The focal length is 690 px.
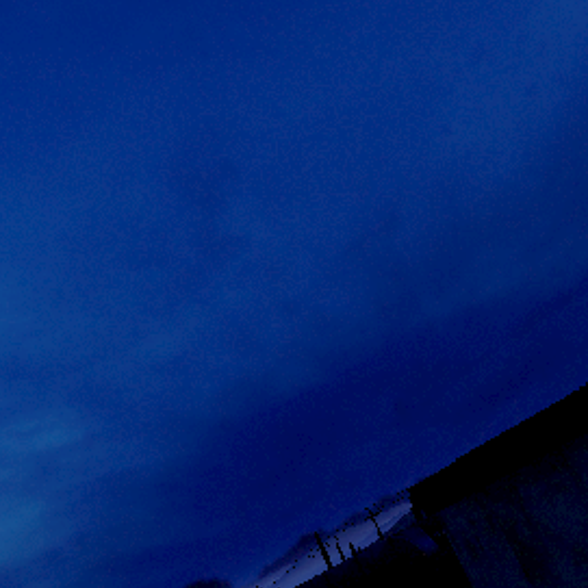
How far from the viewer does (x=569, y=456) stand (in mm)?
4511

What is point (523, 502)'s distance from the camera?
4802 mm

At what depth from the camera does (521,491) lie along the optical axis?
4.81 m

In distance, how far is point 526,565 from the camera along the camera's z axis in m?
4.83
